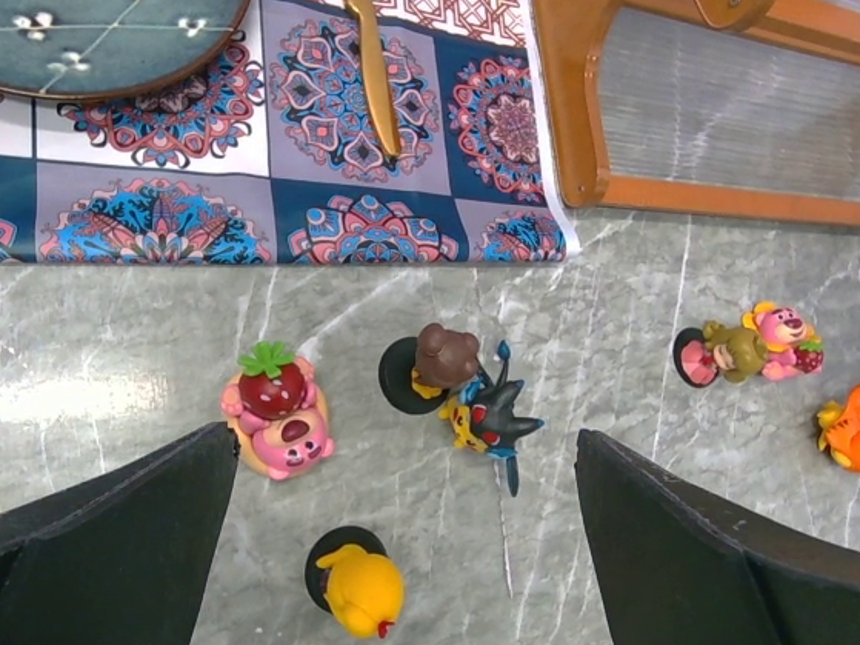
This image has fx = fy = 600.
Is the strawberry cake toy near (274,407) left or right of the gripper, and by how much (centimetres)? Close to 7 cm left.
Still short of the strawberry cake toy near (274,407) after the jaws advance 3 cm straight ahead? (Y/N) Y
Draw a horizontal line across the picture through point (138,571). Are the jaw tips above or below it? The jaw tips appear above point (138,571) in the picture.
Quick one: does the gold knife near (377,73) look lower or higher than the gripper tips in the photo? In the photo, the gold knife near (377,73) appears higher than the gripper tips.
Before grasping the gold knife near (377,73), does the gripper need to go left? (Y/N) Y
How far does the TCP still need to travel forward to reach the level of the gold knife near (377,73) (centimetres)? About 31 cm.
